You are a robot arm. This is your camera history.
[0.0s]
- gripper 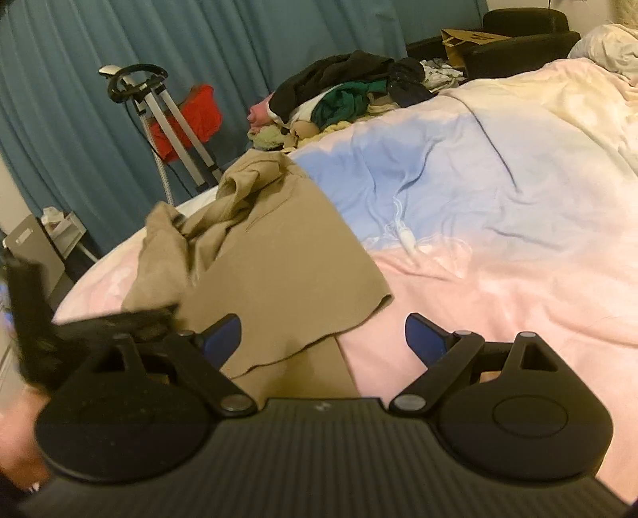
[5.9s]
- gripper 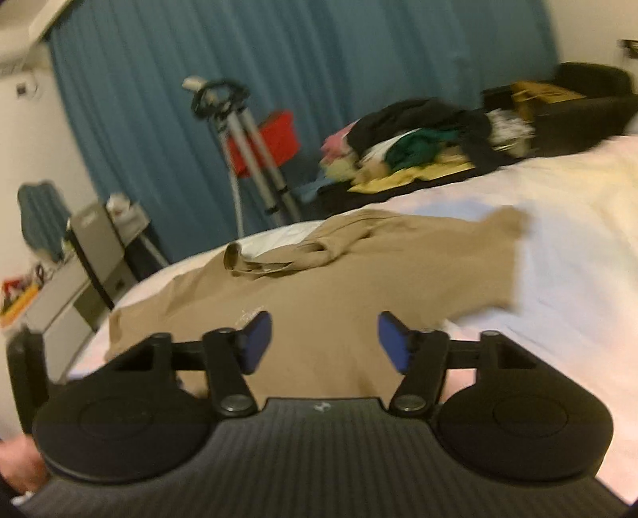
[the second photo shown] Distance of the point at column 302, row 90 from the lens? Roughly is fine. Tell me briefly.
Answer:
Estimated at 51 inches.
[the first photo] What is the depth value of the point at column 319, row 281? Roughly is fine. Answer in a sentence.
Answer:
The point at column 319, row 281 sits about 9 inches away.
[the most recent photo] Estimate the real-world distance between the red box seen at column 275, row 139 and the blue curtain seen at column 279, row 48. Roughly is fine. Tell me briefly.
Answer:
Around 22 inches.
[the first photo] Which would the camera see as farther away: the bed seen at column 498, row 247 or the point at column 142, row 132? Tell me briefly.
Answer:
Looks like the point at column 142, row 132.
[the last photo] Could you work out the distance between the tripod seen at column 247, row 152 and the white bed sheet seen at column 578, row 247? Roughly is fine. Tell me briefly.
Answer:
Estimated: 40 inches.
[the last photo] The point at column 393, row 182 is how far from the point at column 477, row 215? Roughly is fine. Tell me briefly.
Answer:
Around 26 inches, point to point.
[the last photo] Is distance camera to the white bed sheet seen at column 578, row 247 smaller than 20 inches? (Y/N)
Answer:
Y
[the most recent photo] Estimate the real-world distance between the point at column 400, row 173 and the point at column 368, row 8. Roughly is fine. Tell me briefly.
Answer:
Looks like 34 inches.
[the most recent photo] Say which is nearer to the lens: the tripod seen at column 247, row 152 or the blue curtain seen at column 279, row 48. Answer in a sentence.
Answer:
The tripod is closest.
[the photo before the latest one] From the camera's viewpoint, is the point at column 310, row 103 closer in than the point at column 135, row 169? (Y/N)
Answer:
Y
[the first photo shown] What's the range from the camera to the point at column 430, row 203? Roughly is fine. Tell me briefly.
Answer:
Roughly 10 inches from the viewpoint.
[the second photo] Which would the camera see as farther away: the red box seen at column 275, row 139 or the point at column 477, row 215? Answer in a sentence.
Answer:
That would be the red box seen at column 275, row 139.
